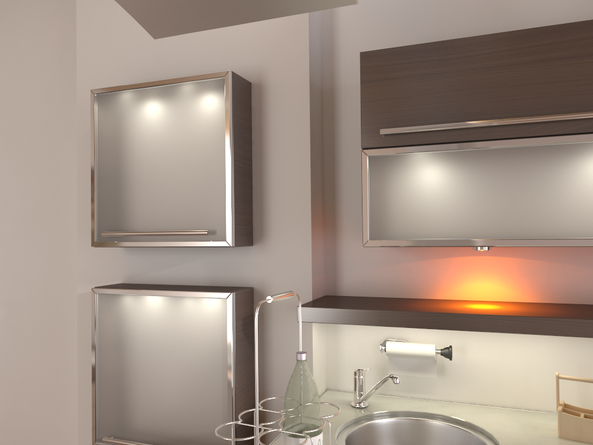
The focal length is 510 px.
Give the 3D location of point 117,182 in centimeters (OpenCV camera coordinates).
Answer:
(-66, -15, 190)

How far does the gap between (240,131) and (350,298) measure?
2.32 ft

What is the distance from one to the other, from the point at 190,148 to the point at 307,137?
0.41 m

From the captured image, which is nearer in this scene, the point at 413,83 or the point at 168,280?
the point at 413,83

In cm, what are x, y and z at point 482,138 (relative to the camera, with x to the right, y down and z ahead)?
(52, -24, 144)

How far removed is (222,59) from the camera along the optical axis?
6.34 feet

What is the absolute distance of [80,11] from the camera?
2182 mm

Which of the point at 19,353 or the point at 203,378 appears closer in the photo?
the point at 203,378

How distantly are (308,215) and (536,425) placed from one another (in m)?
0.96

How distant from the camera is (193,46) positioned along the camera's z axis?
198cm

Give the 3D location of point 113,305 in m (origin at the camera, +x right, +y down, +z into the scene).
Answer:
(-0.68, 0.31, 1.90)

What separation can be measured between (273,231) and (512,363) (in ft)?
3.01

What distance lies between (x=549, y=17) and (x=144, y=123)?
1.42m

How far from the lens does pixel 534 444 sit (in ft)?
4.64

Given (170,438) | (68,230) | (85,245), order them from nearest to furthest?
(170,438), (85,245), (68,230)

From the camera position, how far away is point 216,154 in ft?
5.76

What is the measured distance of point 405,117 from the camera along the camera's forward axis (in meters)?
1.52

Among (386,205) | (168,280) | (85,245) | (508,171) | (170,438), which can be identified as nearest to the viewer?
(508,171)

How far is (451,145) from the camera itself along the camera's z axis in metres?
1.47

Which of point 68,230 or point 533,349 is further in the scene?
point 68,230

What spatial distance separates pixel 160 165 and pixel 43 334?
1183 millimetres

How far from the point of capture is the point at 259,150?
1.87m

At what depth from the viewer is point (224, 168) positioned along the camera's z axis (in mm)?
1742
